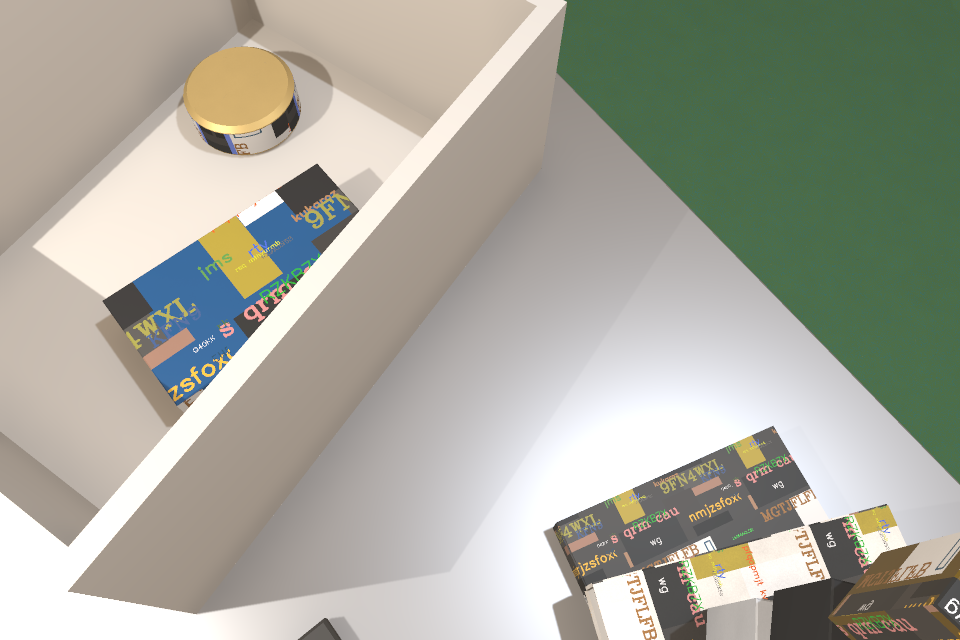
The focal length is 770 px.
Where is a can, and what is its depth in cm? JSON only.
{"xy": [242, 100], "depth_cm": 59.0}
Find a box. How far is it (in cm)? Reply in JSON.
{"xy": [228, 283], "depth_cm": 52.2}
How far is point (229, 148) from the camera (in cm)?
60.0
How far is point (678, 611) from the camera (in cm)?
43.1
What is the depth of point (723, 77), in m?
1.686
